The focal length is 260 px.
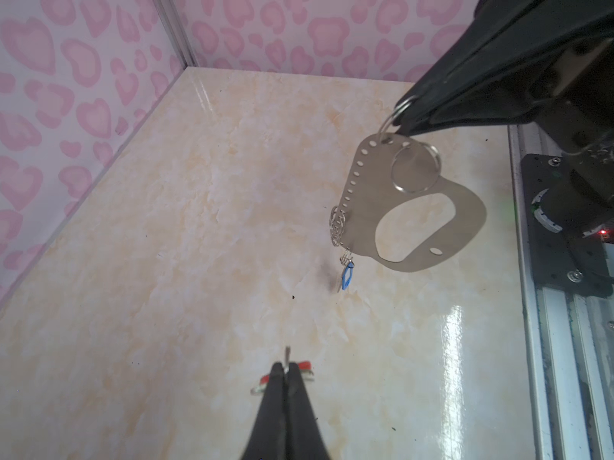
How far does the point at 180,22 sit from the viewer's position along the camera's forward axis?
601 mm

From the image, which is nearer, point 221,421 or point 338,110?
point 221,421

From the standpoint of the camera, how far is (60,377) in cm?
31.2

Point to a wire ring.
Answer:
[389,127]

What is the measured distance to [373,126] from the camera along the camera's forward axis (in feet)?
1.610

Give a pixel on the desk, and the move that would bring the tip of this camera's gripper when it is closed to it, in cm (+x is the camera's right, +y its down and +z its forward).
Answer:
(204, 239), offset (-15.5, -3.7, 30.5)

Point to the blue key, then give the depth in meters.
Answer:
(347, 277), 0.358 meters

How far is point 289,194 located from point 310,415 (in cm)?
37.6

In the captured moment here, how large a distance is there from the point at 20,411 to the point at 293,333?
36.2cm

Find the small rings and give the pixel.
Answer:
(337, 222)

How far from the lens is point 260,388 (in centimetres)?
30.0

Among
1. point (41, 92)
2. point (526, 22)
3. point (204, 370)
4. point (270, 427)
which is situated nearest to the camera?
point (270, 427)

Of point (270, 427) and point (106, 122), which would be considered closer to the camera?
point (270, 427)

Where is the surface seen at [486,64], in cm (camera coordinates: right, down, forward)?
(7.0, -6.1, 10.9)

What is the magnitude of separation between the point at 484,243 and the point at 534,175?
0.134 m

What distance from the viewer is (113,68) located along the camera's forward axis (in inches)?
19.44

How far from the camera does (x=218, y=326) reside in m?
0.334

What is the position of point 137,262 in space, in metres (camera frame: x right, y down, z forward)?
(-0.269, 0.048, 0.385)

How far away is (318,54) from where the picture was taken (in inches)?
23.83

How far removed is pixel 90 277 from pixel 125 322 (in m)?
0.106

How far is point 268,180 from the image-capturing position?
0.446 meters
